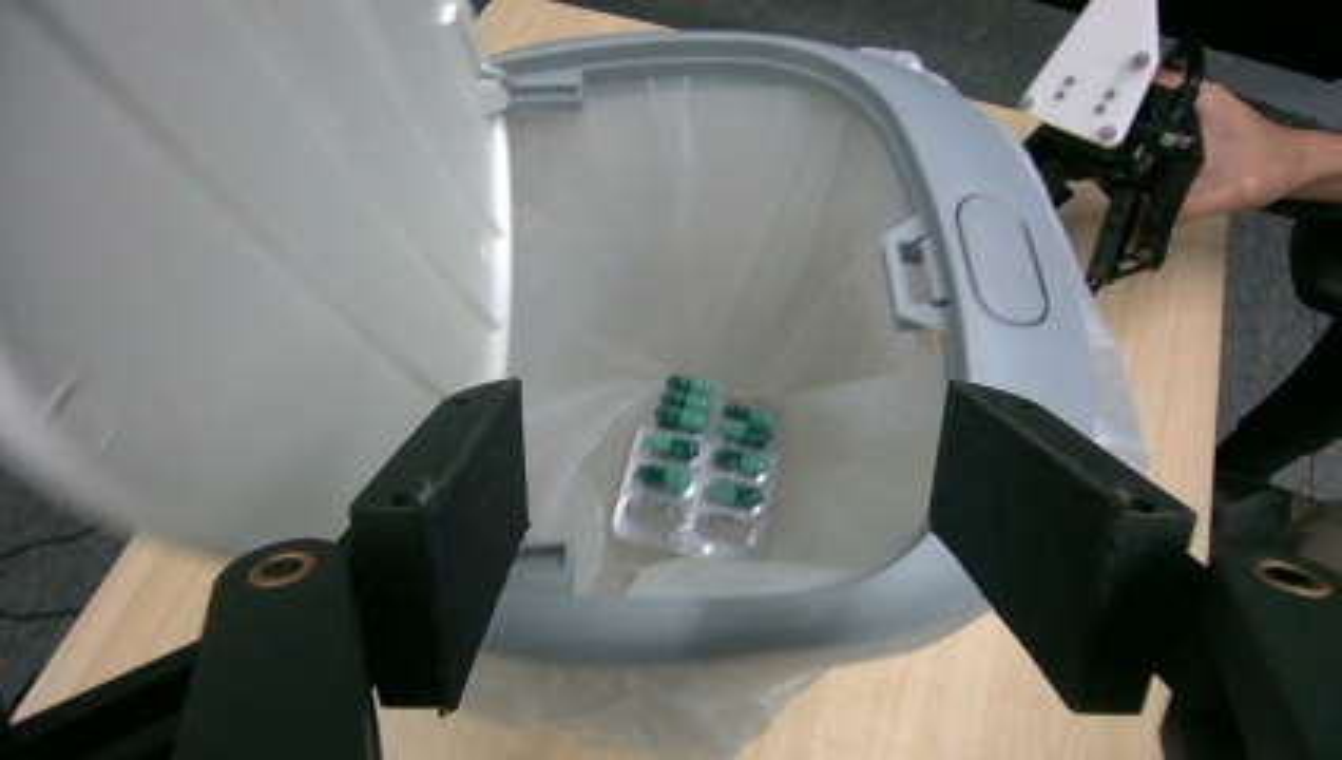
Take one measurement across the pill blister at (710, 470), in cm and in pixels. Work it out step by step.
Actual size ~ 5.9 cm
Endpoints: (632, 452), (777, 486)
Size in pixels = sqrt((777 - 632)**2 + (486 - 452)**2) = 149 px
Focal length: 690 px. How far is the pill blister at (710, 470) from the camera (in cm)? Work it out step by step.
Distance from the camera = focal length * actual size / size in pixels = 690 * 5.9 / 149 = 27.3 cm
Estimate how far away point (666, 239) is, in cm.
26.9
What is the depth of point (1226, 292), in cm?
119.3
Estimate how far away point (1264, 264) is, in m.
1.211
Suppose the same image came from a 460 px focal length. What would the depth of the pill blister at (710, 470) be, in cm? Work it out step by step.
Distance from the camera = focal length * actual size / size in pixels = 460 * 5.9 / 149 = 18.2 cm
